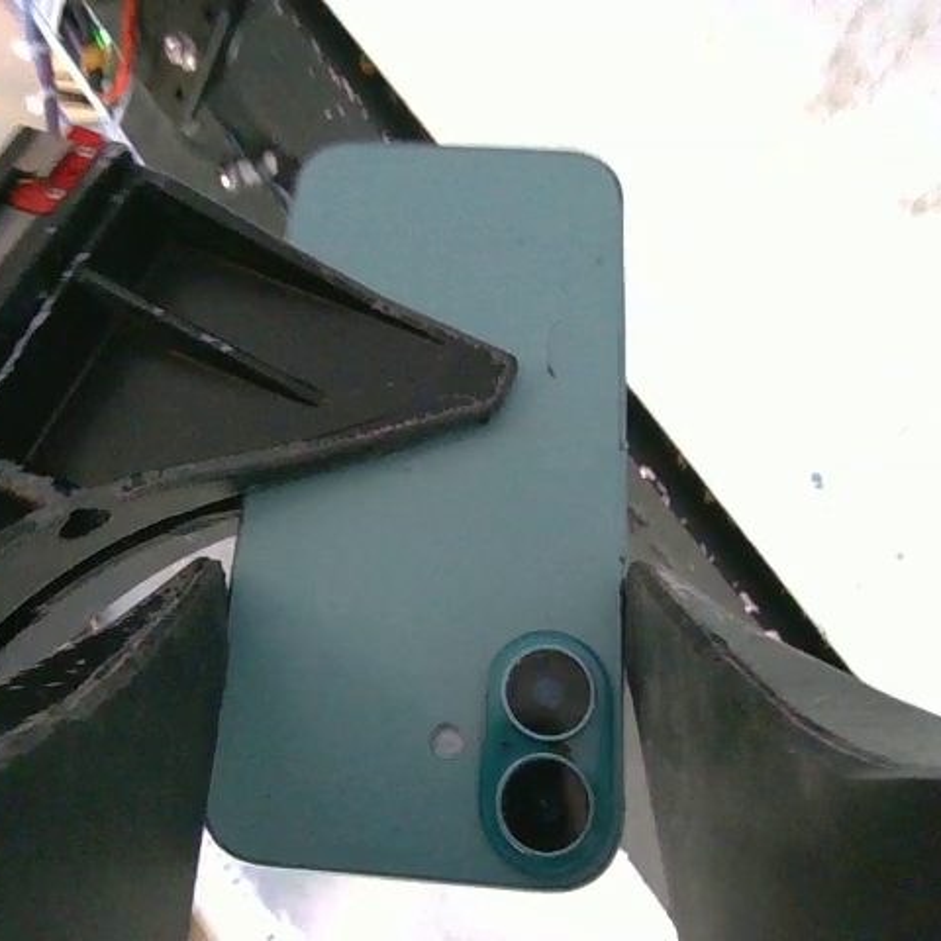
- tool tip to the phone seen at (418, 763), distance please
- 32mm
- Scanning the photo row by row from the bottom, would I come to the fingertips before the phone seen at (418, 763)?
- no
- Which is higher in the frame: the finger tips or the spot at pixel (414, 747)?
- the finger tips
